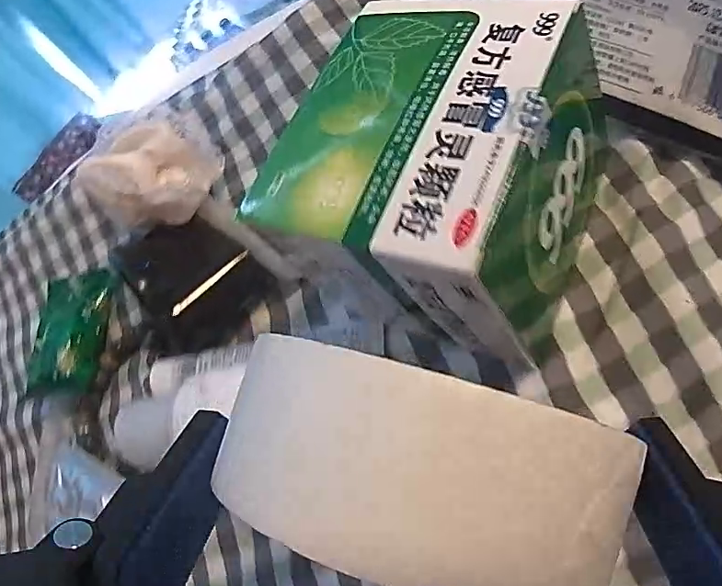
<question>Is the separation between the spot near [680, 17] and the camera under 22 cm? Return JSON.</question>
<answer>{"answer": true}</answer>
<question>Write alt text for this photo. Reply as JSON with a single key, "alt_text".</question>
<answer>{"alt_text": "A gripper holds a pale, curved object above a checked cloth, with a green and white box and other small items behind it."}</answer>
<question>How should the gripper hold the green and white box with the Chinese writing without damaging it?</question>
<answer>Grip it gently on two opposite flat sides so that the thin card isn't crushed.</answer>
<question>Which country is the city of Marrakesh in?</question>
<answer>Marrakesh is in Morocco.</answer>
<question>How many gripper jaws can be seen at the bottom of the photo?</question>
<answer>Two</answer>
